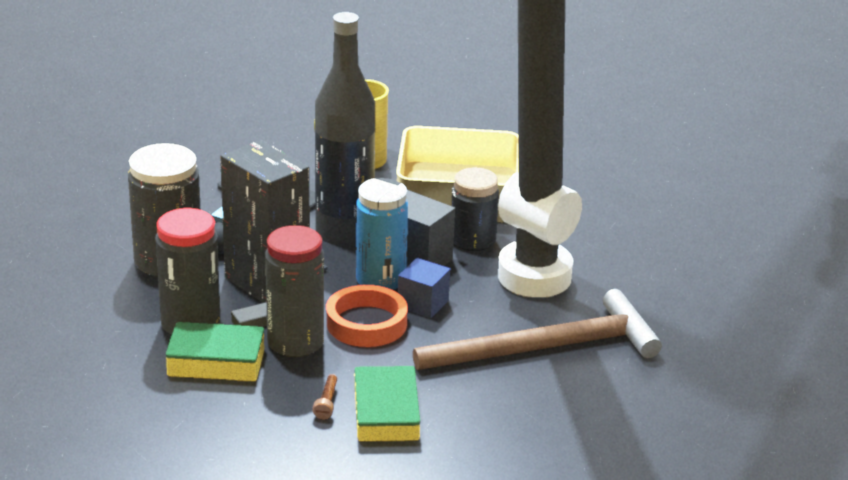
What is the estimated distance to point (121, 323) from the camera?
6.366 feet

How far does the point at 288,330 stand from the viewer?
73.46 inches

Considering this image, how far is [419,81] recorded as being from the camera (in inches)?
99.75

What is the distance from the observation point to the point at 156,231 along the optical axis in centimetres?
198.8

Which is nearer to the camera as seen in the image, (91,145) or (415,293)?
(415,293)

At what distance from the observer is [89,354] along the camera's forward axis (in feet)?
6.18

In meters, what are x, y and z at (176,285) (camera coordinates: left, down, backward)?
(0.283, 0.052, -1.873)

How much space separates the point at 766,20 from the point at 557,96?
1014mm

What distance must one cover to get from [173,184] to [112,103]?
1.702 ft

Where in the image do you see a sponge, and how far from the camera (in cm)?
(386, 403), 177.7 cm

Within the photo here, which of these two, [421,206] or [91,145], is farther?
[91,145]

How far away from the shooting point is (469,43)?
266.2 centimetres

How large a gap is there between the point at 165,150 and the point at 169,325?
0.23 metres

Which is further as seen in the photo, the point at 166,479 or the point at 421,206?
the point at 421,206

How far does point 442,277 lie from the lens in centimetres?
196.7

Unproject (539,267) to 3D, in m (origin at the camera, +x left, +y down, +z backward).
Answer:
(-0.142, 0.034, -2.011)

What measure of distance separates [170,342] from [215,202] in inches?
14.84

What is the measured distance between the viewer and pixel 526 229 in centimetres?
198.5
